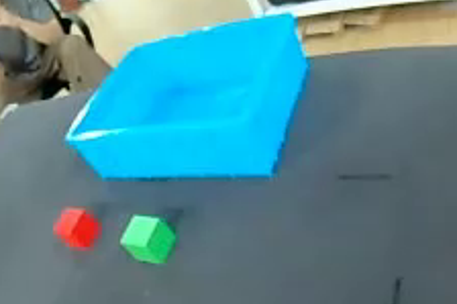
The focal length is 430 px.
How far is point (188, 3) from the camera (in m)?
2.733
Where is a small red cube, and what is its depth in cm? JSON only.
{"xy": [74, 227], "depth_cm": 40.5}
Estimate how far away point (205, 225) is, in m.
0.381
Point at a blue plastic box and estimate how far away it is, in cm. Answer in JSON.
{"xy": [196, 105], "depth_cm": 50.7}
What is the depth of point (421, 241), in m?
0.289
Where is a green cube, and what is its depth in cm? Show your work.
Location: (147, 237)
Edges: (127, 227), (171, 252)
Apparent size = √((171 − 127)² + (252 − 227)²) = 51 px
Real size ≈ 4.5 cm
Distance = focal length × real size / apparent size = 430 × 4.5 / 51 = 37.9 cm
